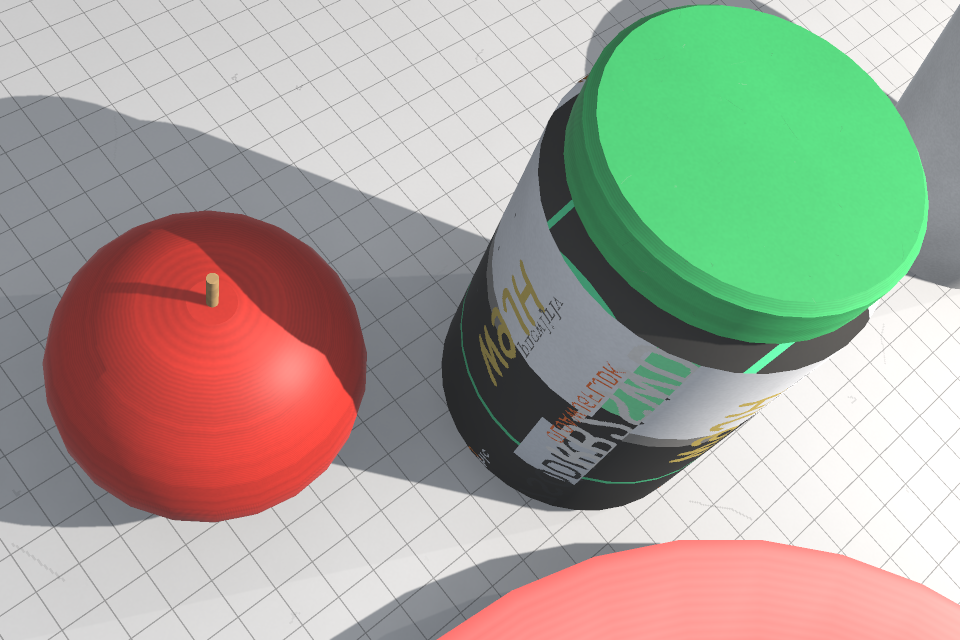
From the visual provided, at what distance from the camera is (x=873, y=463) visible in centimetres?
30.9

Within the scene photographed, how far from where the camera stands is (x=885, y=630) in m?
0.268

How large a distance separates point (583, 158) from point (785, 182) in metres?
0.037

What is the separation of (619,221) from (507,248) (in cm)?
4.6

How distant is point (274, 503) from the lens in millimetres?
231

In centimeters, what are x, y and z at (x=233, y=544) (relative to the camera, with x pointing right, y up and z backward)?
(-6.1, -5.5, -25.5)

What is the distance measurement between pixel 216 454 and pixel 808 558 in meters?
0.154

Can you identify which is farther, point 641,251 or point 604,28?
point 604,28

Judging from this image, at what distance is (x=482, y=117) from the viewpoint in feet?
1.086

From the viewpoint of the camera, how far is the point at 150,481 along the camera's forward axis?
212 millimetres

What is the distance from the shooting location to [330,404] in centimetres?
22.2

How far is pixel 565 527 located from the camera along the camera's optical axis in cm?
27.7

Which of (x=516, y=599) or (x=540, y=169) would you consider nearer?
(x=540, y=169)

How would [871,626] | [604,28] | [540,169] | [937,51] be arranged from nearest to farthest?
1. [540,169]
2. [871,626]
3. [937,51]
4. [604,28]

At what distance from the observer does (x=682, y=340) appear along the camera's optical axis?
0.190 meters

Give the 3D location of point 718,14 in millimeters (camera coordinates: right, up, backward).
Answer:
(47, 60, -204)

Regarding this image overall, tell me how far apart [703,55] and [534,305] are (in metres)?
0.059

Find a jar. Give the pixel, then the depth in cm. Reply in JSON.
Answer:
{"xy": [679, 253], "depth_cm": 17.6}
